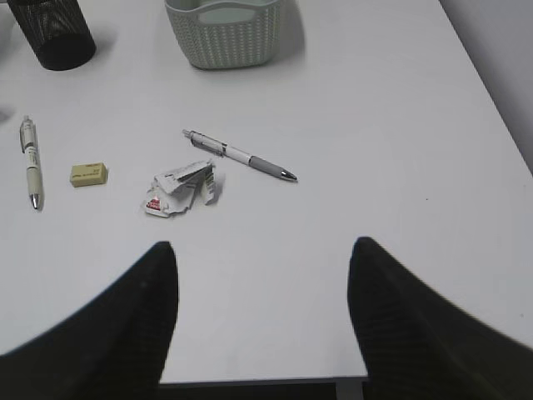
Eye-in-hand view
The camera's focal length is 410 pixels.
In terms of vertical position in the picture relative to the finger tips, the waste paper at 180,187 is further up.
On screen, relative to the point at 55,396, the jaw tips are higher.
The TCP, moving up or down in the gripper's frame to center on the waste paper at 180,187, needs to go 9.3 cm down.
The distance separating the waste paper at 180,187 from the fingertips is 28.9 cm.
